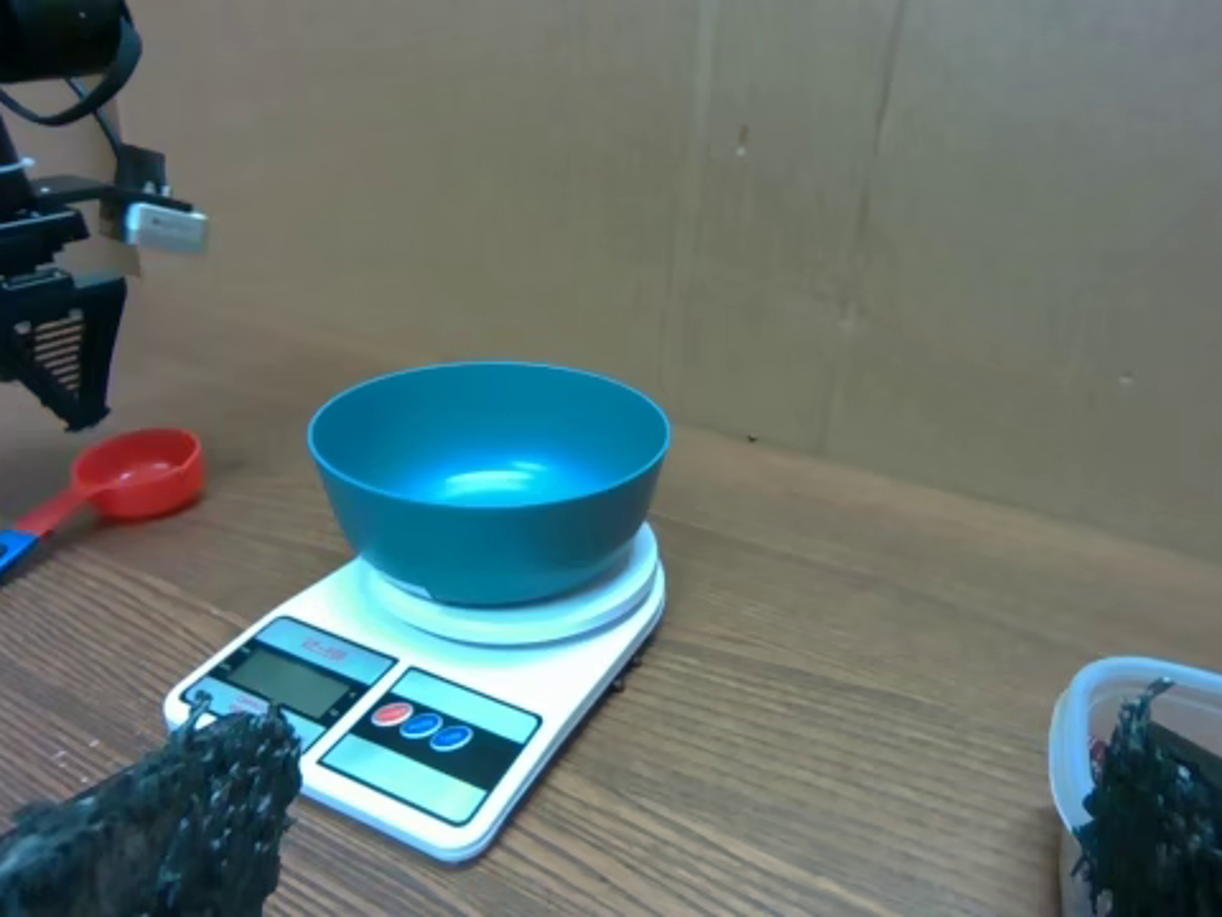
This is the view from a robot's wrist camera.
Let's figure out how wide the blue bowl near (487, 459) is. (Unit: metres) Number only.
0.138

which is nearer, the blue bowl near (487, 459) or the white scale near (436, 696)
white scale

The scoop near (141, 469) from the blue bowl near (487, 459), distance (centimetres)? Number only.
21.8

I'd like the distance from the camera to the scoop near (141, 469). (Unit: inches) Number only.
19.3

